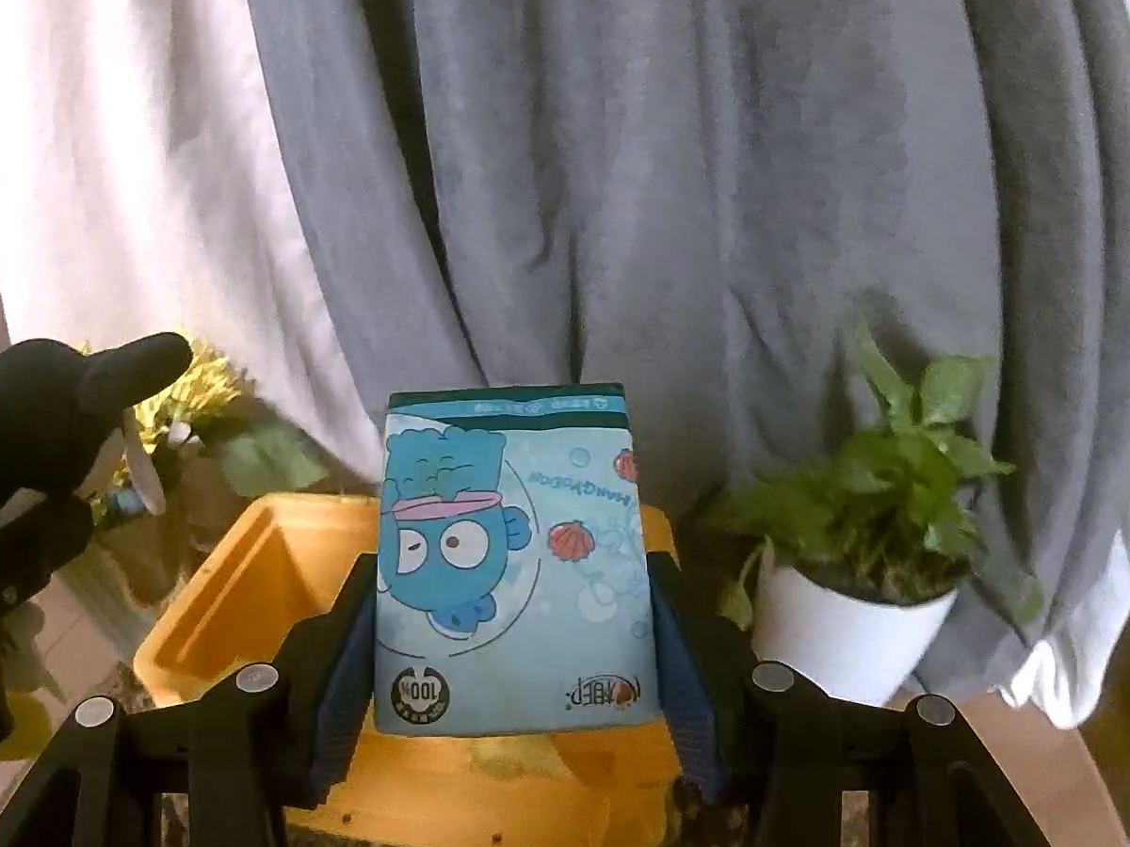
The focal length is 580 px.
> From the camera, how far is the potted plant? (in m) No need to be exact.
0.30
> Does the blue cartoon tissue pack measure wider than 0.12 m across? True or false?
False
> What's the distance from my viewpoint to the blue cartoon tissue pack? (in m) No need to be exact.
0.10
